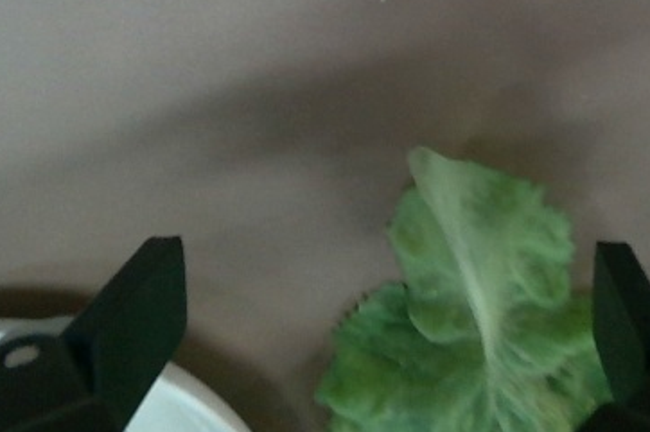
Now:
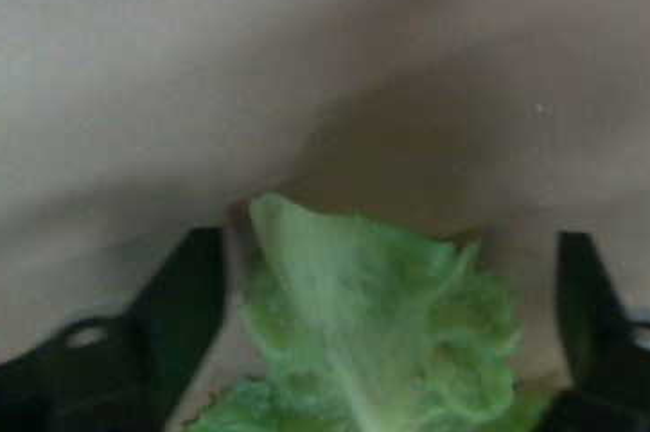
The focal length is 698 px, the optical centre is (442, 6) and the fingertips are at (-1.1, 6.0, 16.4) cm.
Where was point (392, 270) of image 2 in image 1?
[491, 197]
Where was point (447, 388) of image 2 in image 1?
[526, 282]
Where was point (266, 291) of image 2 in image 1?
[406, 216]
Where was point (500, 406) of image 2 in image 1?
[561, 296]
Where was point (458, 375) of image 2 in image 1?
[532, 274]
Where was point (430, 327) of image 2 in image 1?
[514, 238]
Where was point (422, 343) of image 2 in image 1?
[510, 250]
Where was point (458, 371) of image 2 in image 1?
[532, 271]
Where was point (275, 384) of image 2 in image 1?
[409, 284]
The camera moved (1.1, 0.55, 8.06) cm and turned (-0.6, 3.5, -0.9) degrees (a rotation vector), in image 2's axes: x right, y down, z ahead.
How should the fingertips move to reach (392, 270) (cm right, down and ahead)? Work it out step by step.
In image 1: (491, 197)
Lens distortion: small
Corrected for the turn = (491, 197) rotated by (0.6, -3.5, 0.9) degrees = (445, 189)
Shift in y = 189 - 270 = -81 px
Pixels from centre = 189 - 6 = 183 px
Depth = (focal length × move down - pixels from centre × move ahead) / shift = (698 × 0.55 - 183 × 8.06) / (-81) = (383.9 - 1474.98) / (-81) = -1091.08 / (-81) = 13.5 cm
Right of the camera = (x - centre x) × depth / focal length = (392 - 442) × 13.5 / 698 = -1.0 cm
Down from the camera = (y - centre y) × depth / focal length = (270 - 6) × 13.5 / 698 = 5.1 cm
From the fingertips = (right, down, depth) - fingertips = (-1.0, 5.1, 13.5) - (-1.1, 6.0, 16.4) = (0.1, -0.9, -2.9) cm
Is that point where the fingertips would close? maybe
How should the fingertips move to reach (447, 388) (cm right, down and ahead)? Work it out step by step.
In image 1: (526, 282)
Lens distortion: small
Corrected for the turn = (526, 282) rotated by (0.6, -3.5, 0.9) degrees = (479, 273)
Shift in y = 273 - 388 = -115 px
Pixels from centre = 273 - 6 = 267 px
Depth = (focal length × move down - pixels from centre × move ahead) / shift = (698 × 0.55 - 267 × 8.06) / (-115) = (383.9 - 2152.02) / (-115) = -1768.12 / (-115) = 15.4 cm
Right of the camera = (x - centre x) × depth / focal length = (447 - 442) × 15.4 / 698 = 0.1 cm
Down from the camera = (y - centre y) × depth / focal length = (388 - 6) × 15.4 / 698 = 8.4 cm
From the fingertips = (right, down, depth) - fingertips = (0.1, 8.4, 15.4) - (-1.1, 6.0, 16.4) = (1.2, 2.4, -1.0) cm
Is that point where the fingertips would close? no
